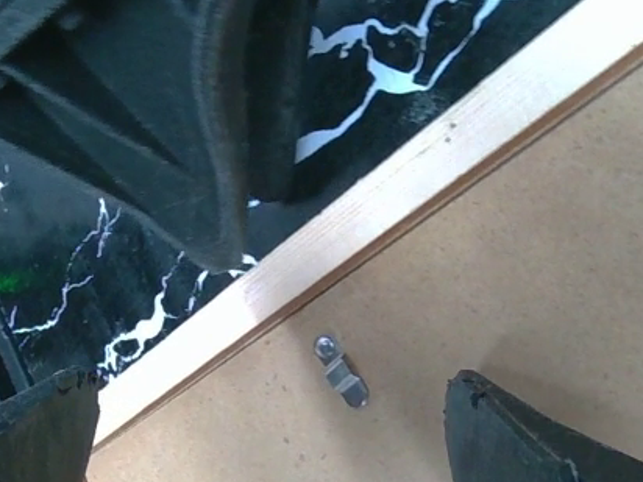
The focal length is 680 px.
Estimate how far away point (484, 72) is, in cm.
16.7
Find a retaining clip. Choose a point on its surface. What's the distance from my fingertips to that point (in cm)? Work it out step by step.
Where the fingertips would meet: pixel (264, 383), depth ≈ 14.9 cm
Retaining clip: pixel (341, 372), depth ≈ 18.3 cm
Ahead = object depth - fingertip depth = 18.3 - 14.9 = 3.4 cm
Right of the fingertips ≈ 1.9 cm
Down from the fingertips ≈ 0.1 cm
Distance = √(ahead² + right² + down²) = √(3.4² + 1.9² + 0.1²) = 3.9 cm
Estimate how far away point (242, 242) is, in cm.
17.4
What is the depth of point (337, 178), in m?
0.20
